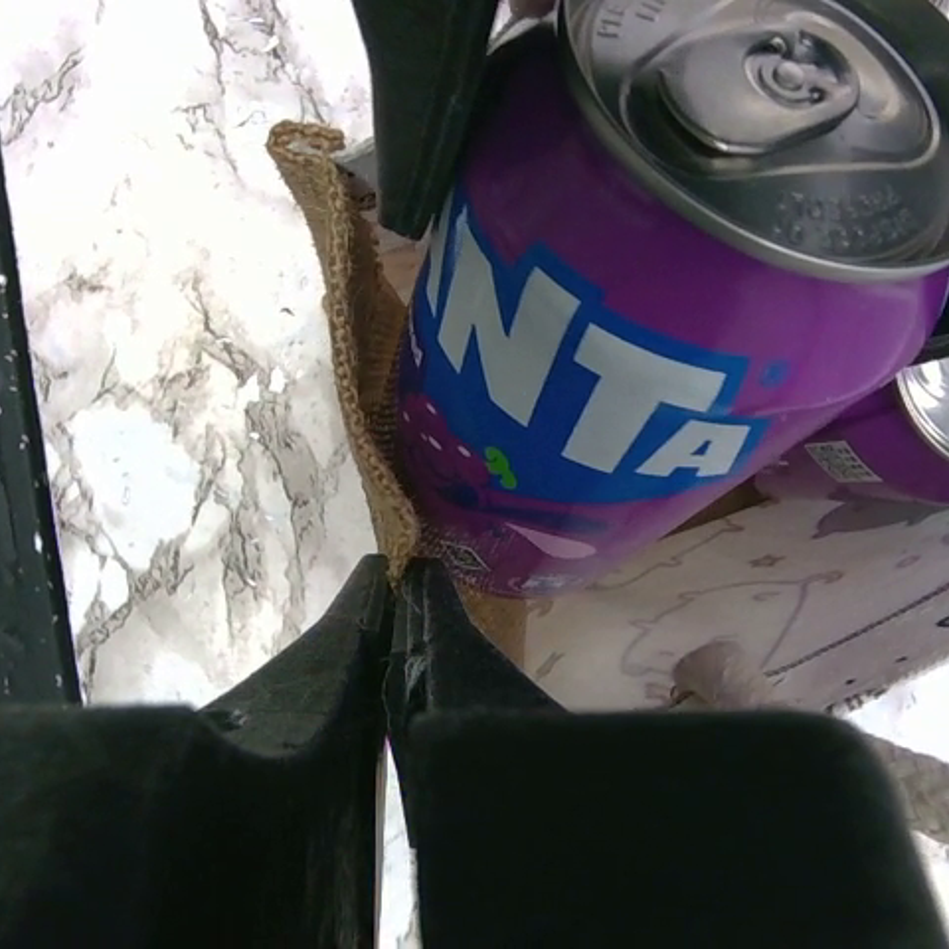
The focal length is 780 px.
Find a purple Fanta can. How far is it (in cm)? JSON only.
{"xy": [704, 222], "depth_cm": 7.6}
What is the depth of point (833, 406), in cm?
9.1
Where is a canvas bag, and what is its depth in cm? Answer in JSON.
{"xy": [793, 582], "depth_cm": 20.7}
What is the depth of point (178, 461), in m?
0.27
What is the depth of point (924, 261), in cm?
8.0
